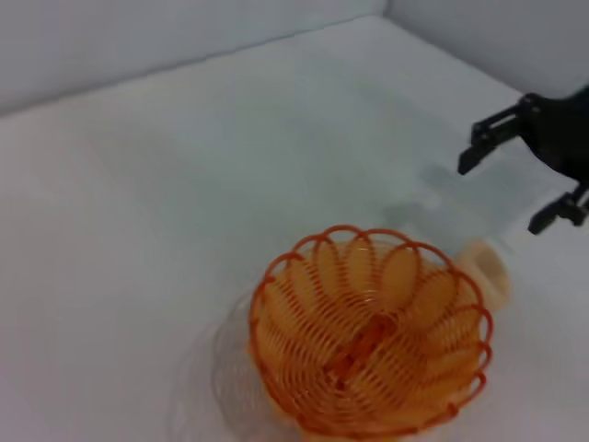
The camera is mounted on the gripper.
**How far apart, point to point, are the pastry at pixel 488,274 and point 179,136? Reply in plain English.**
In the real scene, the pastry at pixel 488,274 and point 179,136 are separated by 10.4 inches, point to point.

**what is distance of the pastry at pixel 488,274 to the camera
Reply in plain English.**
The scene depth at the pastry at pixel 488,274 is 15.6 inches.

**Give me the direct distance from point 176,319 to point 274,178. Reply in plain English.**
Taking depth into account, point 176,319 and point 274,178 are 6.8 inches apart.

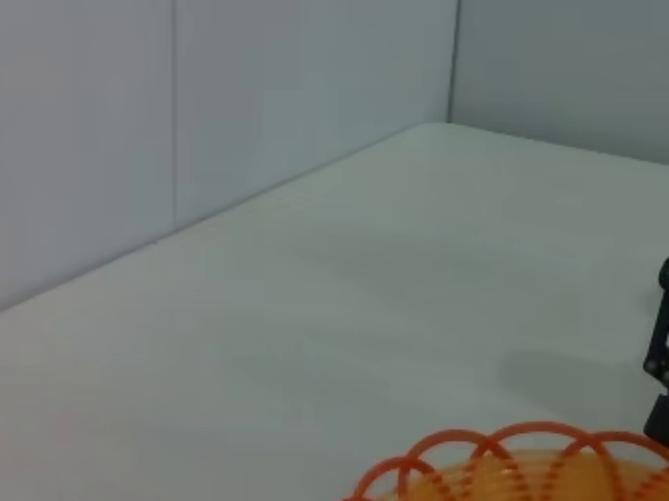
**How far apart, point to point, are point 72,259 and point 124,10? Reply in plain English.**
In the real scene, point 72,259 and point 124,10 are separated by 4.9 inches, point to point.

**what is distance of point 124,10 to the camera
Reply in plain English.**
The scene depth at point 124,10 is 23.8 inches.

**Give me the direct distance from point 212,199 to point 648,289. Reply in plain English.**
Taking depth into account, point 212,199 and point 648,289 are 10.0 inches apart.

